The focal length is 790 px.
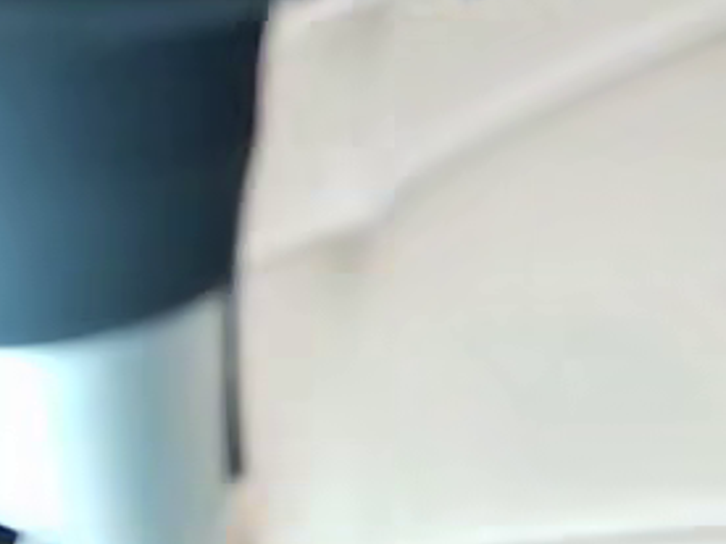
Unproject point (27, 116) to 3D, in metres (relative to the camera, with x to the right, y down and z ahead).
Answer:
(-0.023, -0.011, 0.053)

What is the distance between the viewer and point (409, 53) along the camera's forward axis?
17.59 inches

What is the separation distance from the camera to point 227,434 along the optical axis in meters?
0.078

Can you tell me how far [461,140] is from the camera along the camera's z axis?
386 mm

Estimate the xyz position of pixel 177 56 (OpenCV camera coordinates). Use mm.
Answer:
(-13, -15, 55)

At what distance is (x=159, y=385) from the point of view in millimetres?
67

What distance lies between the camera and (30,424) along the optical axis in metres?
0.067

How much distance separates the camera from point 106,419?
66 millimetres

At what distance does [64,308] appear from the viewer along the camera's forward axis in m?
0.061

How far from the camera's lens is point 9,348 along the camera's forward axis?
0.207 feet

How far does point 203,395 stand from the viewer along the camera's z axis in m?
0.072

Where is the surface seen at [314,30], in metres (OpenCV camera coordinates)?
(-0.036, -0.174, 0.551)
